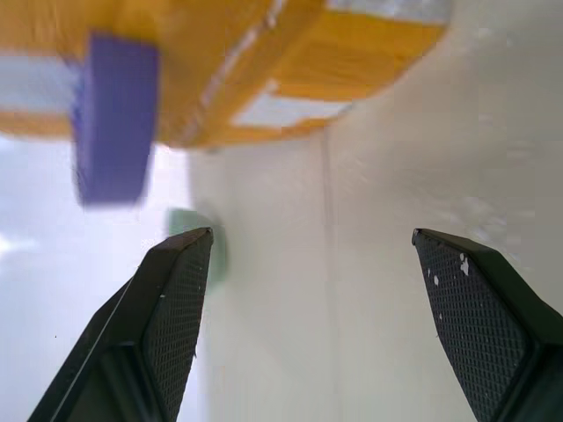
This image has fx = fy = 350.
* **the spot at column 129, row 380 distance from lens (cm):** 6.0
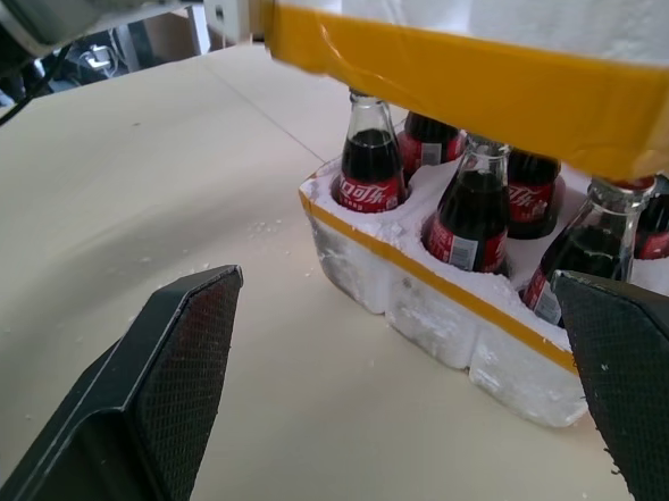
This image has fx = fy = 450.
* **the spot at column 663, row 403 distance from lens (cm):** 6.6
